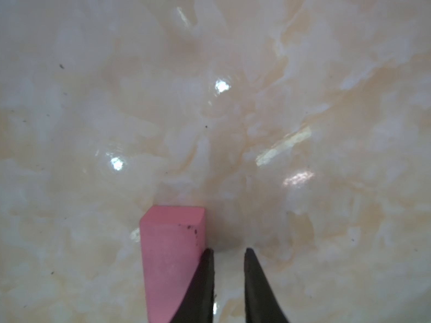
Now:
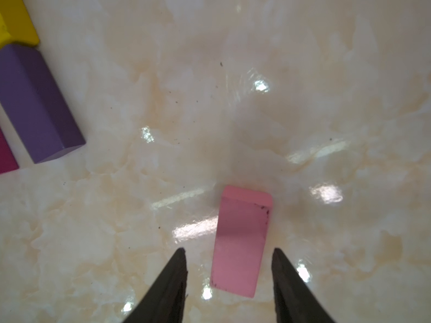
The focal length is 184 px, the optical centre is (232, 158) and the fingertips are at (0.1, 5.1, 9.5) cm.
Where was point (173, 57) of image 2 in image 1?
[2, 68]
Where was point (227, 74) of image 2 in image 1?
[72, 76]
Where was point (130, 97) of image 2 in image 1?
out of view
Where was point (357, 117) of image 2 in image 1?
[226, 97]
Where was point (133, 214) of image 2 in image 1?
[16, 265]
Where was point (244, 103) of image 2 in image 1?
[102, 105]
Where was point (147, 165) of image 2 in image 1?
[14, 203]
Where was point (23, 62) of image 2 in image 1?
out of view
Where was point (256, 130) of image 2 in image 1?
[124, 134]
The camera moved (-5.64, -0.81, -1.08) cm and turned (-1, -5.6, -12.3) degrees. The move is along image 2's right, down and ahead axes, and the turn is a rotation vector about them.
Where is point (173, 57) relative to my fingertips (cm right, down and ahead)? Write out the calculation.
Same point in image 1: (2, 68)
Lens distortion: small
With the camera's turn undone = (2, 68) rotated by (1, 5.6, 12.3) degrees = (63, 32)
Disparity in x = 63 − 173 = -110 px
Pixels from centre = 63 − 232 = -169 px
Depth = (focal length × move right − pixels from centre × move ahead) ÷ disparity = (184 × (-5.64) − (-169) × (-1.08)) ÷ (-110) = (-1037.76 − 182.52) ÷ (-110) = -1220.28 ÷ (-110) = 11.1 cm
Right of the camera ≈ -3.5 cm
Down from the camera ≈ -5.7 cm
From the fingertips = (right, down, depth) − fingertips = (-3.5, -5.7, 11.1) − (0.1, 5.1, 9.5) = (-3.6, -10.8, 1.6) cm
Would closing now pinch that exact spot? no
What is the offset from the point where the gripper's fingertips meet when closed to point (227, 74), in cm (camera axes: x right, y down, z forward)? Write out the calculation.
Same point in image 1: (72, 76)
Lens distortion: small
With the camera's turn undone = (72, 76) rotated by (1, 5.6, 12.3) degrees = (119, 50)
Disparity in x = 119 − 227 = -108 px
Pixels from centre = 119 − 232 = -113 px
Depth = (focal length × move right − pixels from centre × move ahead) ÷ disparity = (184 × (-5.64) − (-113) × (-1.08)) ÷ (-108) = (-1037.76 − 122.04) ÷ (-108) = -1159.8 ÷ (-108) = 10.7 cm
Right of the camera ≈ -0.3 cm
Down from the camera ≈ -4.5 cm
From the fingertips = (right, down, depth) − fingertips = (-0.3, -4.5, 10.7) − (0.1, 5.1, 9.5) = (-0.4, -9.6, 1.2) cm
Would closing now pinch that exact spot? no
